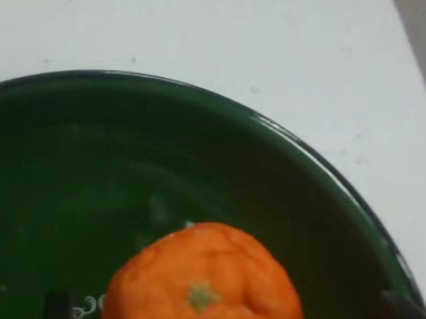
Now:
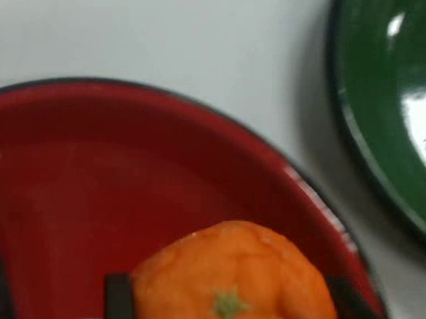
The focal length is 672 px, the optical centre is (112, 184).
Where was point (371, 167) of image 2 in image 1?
out of view
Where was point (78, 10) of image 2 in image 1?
out of view
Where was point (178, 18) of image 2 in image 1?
out of view
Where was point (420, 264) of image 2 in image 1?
out of view
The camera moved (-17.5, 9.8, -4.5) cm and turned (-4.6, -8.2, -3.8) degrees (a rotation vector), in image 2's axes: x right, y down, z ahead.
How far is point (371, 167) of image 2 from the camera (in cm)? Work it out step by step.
Same point in image 1: out of view, so can't triangulate
Depth by eye: about 26.0 cm
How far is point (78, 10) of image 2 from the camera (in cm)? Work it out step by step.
Same point in image 1: out of view, so can't triangulate
Depth by eye: about 32.4 cm
